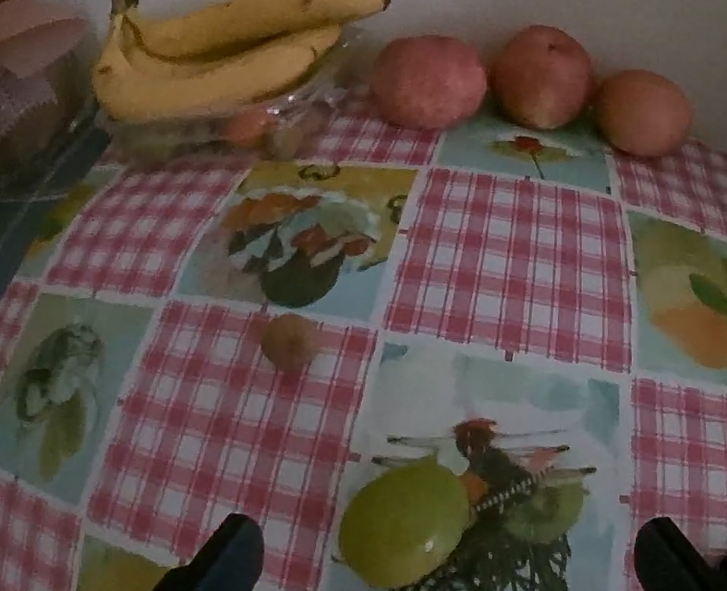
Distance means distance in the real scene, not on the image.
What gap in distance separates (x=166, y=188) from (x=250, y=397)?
183 mm

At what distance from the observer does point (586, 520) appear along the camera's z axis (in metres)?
0.158

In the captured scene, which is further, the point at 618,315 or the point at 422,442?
the point at 618,315

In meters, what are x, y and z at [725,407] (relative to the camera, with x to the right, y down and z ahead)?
(0.178, 0.049, 0.176)

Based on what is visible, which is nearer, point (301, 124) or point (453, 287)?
point (453, 287)

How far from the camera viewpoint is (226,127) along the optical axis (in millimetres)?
305

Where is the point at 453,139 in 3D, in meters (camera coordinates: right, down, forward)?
(0.058, -0.110, 0.309)

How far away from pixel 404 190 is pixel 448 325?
98 mm

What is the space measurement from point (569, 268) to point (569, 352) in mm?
51

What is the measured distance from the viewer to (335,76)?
30.4cm

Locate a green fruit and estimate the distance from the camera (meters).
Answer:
[404, 525], 0.138 meters

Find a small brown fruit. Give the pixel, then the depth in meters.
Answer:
(287, 341), 0.201 meters

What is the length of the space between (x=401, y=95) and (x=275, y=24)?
4.10 inches

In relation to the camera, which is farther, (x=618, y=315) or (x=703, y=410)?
(x=618, y=315)

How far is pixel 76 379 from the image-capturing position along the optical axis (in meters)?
0.227

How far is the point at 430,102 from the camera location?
288 mm

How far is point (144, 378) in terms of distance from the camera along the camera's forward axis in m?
0.222

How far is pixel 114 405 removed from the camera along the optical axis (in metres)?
0.215

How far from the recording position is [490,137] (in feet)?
1.015
